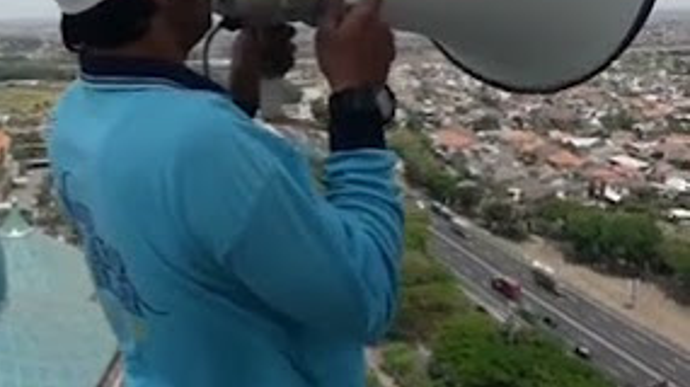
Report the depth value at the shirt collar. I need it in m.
Around 1.47 meters.
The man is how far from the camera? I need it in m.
The man sits about 1.33 meters away.
